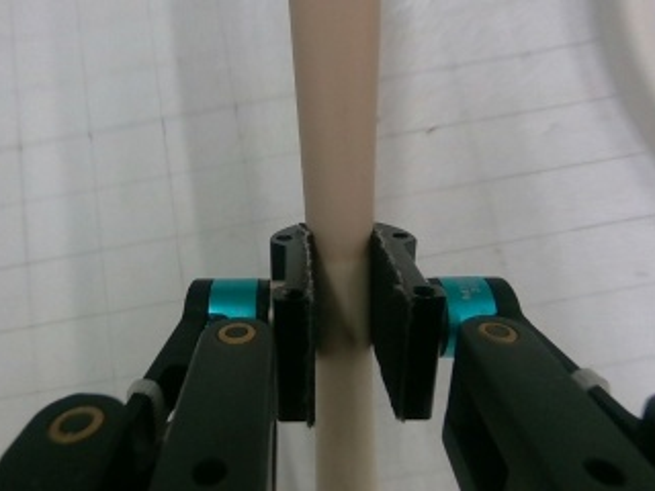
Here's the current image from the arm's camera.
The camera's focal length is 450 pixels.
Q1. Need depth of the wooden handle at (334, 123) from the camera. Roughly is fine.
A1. 3 inches.

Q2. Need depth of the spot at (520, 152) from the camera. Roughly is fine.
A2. 6 inches.

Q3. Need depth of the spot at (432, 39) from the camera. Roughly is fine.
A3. 6 inches.

